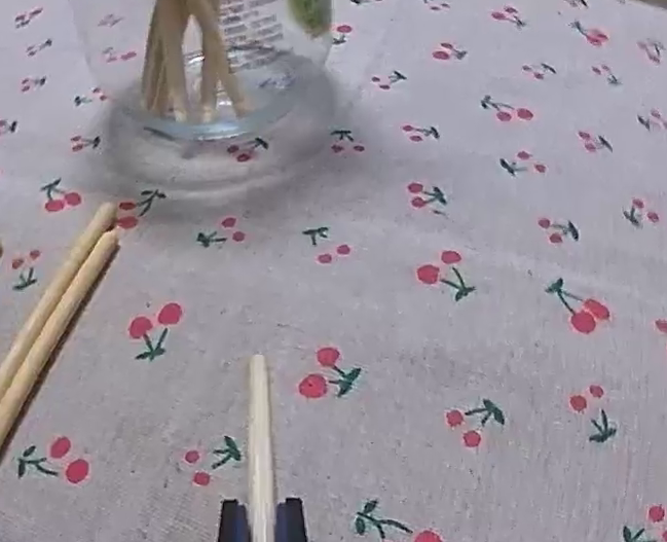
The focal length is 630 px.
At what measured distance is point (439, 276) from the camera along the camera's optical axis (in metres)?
0.17

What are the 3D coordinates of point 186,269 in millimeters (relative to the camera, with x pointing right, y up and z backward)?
(-40, 1, -168)

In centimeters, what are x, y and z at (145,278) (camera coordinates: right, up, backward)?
(-5.1, -0.1, -16.7)

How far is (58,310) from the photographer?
155 mm

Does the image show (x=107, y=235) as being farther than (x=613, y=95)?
No

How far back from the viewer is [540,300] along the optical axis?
15.9 centimetres

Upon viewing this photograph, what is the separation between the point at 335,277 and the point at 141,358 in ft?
0.18

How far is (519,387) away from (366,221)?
0.06 metres

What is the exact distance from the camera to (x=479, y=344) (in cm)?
15.1

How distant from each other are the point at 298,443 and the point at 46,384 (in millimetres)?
66

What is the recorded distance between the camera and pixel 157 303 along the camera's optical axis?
0.527 ft

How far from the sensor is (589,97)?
220mm

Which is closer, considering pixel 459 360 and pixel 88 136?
pixel 459 360

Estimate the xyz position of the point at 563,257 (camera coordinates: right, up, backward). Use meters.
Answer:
(0.064, 0.005, -0.169)

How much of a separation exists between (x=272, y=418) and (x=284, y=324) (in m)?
0.03

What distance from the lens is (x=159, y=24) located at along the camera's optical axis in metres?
0.17

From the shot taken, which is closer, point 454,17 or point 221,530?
point 221,530

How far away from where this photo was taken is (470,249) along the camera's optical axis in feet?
0.56

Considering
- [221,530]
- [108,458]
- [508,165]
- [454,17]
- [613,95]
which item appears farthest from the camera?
[454,17]

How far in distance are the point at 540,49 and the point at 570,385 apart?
155 mm

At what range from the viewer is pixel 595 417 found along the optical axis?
138mm

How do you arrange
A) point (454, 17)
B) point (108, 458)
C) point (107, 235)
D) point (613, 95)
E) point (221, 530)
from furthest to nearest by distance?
point (454, 17) → point (613, 95) → point (107, 235) → point (108, 458) → point (221, 530)

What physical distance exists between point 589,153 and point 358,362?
0.11 m
